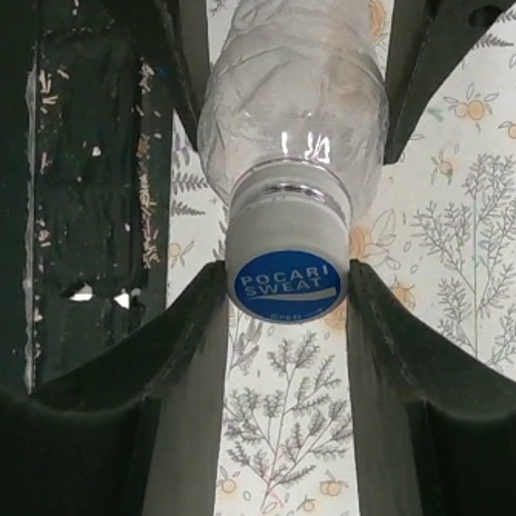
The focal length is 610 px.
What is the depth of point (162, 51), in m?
0.169
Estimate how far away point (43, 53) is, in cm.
38.4
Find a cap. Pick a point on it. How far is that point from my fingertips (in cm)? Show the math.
Where the fingertips would meet: pixel (290, 274), depth ≈ 14.9 cm
Cap: pixel (287, 254), depth ≈ 13.3 cm
Ahead = object depth − fingertip depth = 13.3 − 14.9 = -1.6 cm
Right of the fingertips ≈ -0.1 cm
Down from the fingertips ≈ -0.6 cm
Total distance = √(ahead² + right² + down²) = √((-1.6)² + (-0.1)² + (-0.6)²) = 1.7 cm
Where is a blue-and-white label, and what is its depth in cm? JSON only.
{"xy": [284, 285], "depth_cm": 13.9}
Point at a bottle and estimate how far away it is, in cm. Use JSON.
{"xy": [293, 119], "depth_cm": 16.2}
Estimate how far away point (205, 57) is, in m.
0.199
